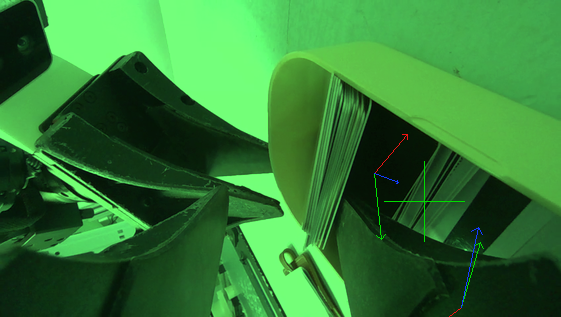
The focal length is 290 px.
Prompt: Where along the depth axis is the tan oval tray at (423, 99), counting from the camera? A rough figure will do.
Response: 86 millimeters.

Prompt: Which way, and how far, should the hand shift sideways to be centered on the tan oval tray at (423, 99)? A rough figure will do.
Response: 44 millimeters right.

